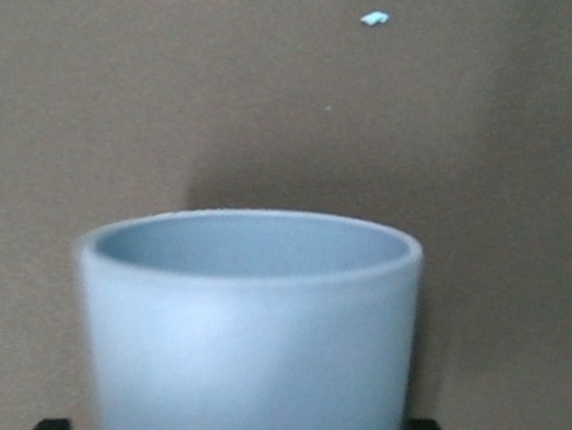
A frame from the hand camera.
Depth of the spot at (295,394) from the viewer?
0.121m
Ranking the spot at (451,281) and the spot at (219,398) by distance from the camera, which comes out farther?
the spot at (451,281)
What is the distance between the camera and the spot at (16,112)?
0.185m
